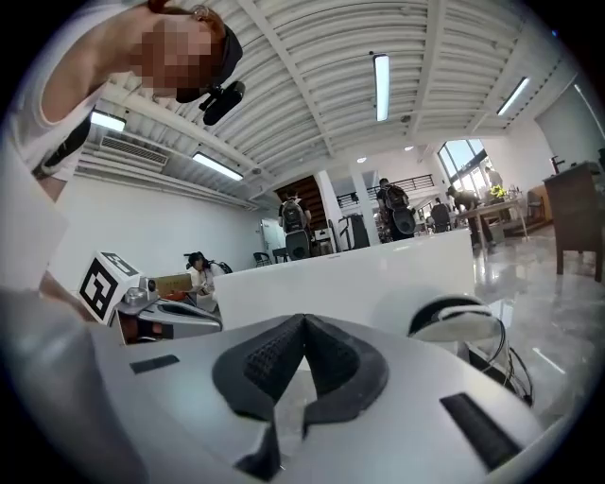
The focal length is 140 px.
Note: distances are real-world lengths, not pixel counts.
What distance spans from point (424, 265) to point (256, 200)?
4693 mm

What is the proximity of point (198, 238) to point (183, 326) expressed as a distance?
3.722 m

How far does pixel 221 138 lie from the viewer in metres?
2.027

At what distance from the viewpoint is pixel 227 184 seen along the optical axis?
352.0cm

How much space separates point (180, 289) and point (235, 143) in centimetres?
274.3

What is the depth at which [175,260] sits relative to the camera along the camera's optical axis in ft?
7.724

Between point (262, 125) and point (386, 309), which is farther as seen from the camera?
point (262, 125)

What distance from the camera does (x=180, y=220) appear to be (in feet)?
8.414

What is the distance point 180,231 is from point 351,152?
4.303 metres

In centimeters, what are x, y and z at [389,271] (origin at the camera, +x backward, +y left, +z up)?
(-49.5, -32.1, -10.3)

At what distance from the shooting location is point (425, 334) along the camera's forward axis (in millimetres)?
240

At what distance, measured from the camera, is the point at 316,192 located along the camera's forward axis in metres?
4.279

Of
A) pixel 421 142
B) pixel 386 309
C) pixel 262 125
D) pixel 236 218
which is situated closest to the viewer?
pixel 386 309

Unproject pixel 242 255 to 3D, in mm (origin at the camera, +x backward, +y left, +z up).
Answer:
(-4189, 1942, -336)

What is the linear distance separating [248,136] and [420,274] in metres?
3.131

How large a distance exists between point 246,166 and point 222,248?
2179mm

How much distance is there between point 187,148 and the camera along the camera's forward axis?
75.47 inches

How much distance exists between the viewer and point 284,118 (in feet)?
6.473

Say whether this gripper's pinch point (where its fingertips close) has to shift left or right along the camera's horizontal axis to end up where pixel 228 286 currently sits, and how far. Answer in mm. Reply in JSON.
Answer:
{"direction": "left", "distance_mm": 456}

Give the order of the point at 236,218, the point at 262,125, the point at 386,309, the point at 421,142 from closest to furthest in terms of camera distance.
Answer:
the point at 386,309 < the point at 262,125 < the point at 421,142 < the point at 236,218

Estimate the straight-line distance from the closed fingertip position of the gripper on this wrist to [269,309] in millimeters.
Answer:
650

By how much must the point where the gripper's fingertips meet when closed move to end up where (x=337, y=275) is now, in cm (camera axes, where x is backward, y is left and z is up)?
(-45.5, -13.8, -7.1)

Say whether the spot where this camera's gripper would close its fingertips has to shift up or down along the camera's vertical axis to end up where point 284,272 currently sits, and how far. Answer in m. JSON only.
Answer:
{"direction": "down", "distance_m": 0.075}

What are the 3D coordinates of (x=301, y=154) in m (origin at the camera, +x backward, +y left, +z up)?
(-3.045, 0.104, 2.131)

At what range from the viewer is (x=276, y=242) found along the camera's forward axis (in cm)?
522.3

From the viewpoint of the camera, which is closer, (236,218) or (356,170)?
(356,170)
